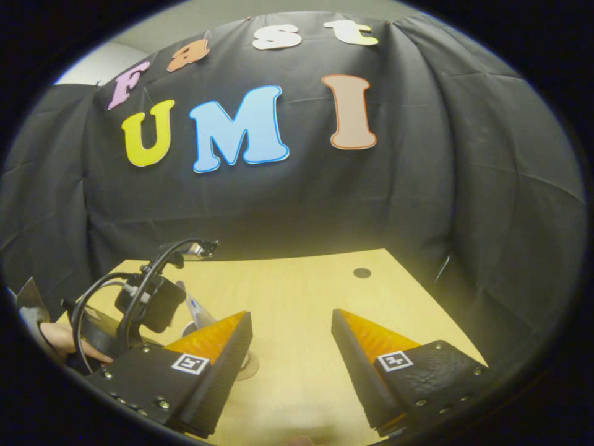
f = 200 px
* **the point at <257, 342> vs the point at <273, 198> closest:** the point at <257, 342>
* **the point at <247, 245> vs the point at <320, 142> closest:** the point at <320, 142>
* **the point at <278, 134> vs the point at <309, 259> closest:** the point at <278, 134>
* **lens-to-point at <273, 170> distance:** 594 mm
